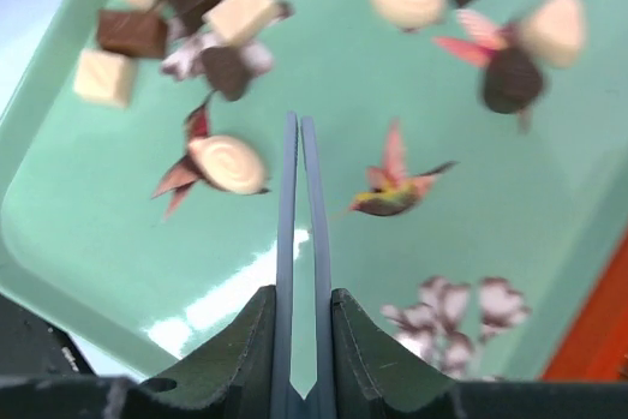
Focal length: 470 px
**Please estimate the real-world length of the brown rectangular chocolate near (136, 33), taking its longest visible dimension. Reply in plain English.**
Roughly 3.4 centimetres at its longest.

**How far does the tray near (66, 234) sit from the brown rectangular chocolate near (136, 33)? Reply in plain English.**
About 11.5 centimetres, straight-line.

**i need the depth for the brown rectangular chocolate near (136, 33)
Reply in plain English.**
The brown rectangular chocolate near (136, 33) sits about 23.9 centimetres away.

